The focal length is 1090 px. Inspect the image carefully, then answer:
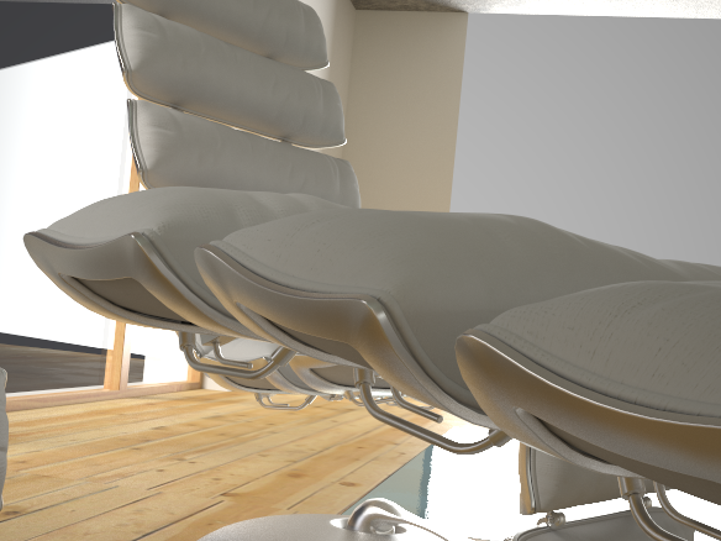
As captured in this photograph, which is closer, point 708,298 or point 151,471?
point 708,298

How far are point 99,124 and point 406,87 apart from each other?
144 inches

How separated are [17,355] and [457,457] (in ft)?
4.59

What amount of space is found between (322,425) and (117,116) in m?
1.36

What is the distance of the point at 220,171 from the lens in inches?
66.6

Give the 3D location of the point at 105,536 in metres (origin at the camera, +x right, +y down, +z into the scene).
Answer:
(-0.40, 0.41, 1.67)

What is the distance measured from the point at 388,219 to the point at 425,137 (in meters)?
6.78

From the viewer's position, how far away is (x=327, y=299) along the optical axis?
423mm

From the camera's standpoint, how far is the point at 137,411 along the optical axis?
146 inches

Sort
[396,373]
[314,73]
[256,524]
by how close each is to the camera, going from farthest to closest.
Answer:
1. [314,73]
2. [256,524]
3. [396,373]

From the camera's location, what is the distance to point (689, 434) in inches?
12.3

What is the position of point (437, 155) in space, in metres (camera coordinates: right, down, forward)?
(0.49, -0.74, 7.16)

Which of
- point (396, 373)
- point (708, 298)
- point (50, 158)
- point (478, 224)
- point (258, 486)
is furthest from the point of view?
point (50, 158)

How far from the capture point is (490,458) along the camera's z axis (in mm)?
3362

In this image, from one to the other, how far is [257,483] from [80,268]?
1.86 m

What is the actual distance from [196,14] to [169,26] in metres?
0.15

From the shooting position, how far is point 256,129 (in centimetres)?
192

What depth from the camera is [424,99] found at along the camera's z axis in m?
7.20

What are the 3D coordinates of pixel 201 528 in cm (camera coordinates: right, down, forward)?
(-27, 43, 182)

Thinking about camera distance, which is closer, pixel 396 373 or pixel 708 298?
pixel 708 298

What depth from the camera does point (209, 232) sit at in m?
0.55

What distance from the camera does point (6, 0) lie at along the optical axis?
124 inches

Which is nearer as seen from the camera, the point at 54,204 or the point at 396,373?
the point at 396,373
